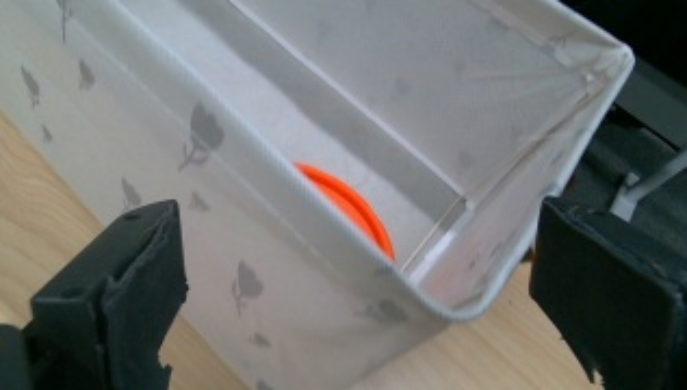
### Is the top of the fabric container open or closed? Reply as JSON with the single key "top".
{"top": "open"}

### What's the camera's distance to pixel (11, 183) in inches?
12.9

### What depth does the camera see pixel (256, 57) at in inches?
18.9

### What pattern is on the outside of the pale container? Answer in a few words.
Grey flower or leaf shapes

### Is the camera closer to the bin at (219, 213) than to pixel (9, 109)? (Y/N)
Y

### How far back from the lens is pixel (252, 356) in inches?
10.6

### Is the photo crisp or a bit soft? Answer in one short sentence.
The photo is a bit soft and lacks fine detail.

